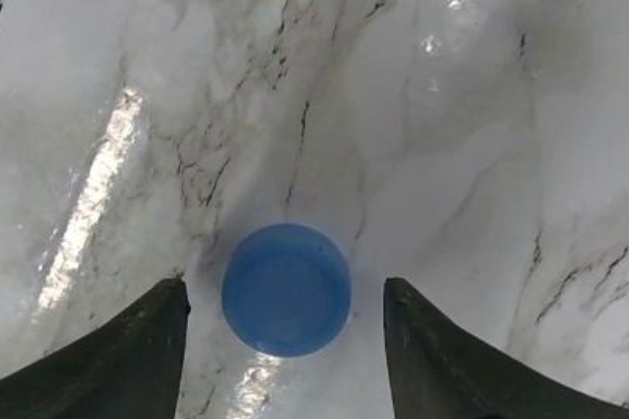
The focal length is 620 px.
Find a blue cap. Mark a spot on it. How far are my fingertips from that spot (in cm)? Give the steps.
Where the fingertips would meet: at (282, 294), depth ~ 14.9 cm
Blue cap: at (288, 283), depth ~ 14.9 cm
Forward = object depth - fingertip depth = 14.9 - 14.9 = 0.0 cm
Right of the fingertips ~ 0.1 cm
Down from the fingertips ~ -0.2 cm
Straight-line distance = sqrt(forward**2 + right**2 + down**2) = sqrt(0.0**2 + 0.1**2 + (-0.2)**2) = 0.2 cm
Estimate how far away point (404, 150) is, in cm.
15.1
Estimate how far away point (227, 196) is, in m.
0.16
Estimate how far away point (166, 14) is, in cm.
14.4
